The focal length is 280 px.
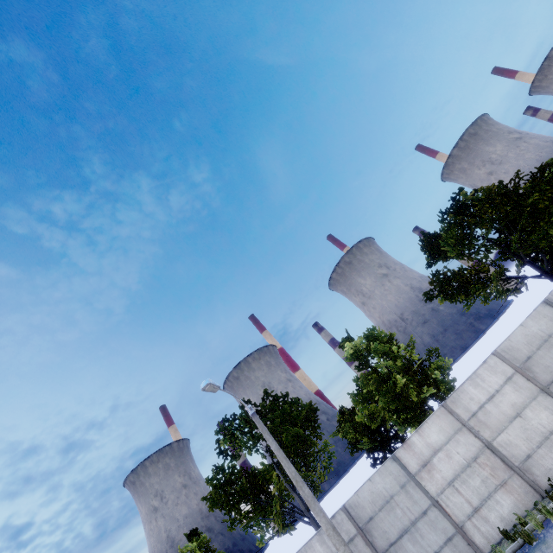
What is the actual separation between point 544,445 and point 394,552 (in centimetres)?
660

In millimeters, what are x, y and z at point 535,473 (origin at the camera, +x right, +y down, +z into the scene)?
(8913, 6771, 9523)

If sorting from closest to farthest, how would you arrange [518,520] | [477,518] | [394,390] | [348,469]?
[518,520]
[477,518]
[394,390]
[348,469]

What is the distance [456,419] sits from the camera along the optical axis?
1080cm

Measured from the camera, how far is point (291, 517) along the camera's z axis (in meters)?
15.3

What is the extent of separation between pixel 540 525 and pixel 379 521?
4957 mm

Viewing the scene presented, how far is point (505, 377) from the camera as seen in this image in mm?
10719

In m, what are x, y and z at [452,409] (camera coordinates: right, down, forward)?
(6.95, 5.27, 10.92)

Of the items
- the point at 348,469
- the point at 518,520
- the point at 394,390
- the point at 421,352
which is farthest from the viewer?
the point at 421,352

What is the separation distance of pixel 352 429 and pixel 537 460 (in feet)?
26.4

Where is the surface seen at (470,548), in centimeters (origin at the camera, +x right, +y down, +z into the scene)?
(664, 930, 946)

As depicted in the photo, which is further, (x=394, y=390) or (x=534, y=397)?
(x=394, y=390)

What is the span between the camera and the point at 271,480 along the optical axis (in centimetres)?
1466

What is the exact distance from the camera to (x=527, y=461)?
969 cm

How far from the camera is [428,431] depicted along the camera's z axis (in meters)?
11.0

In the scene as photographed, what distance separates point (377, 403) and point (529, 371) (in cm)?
951

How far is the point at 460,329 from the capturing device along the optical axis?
70.2 metres

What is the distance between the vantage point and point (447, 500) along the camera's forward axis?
10.1 meters

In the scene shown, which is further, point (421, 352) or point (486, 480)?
point (421, 352)

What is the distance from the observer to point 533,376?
34.2ft

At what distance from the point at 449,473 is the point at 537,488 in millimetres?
2561

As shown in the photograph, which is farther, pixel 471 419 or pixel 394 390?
pixel 394 390

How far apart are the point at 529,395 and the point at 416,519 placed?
245 inches
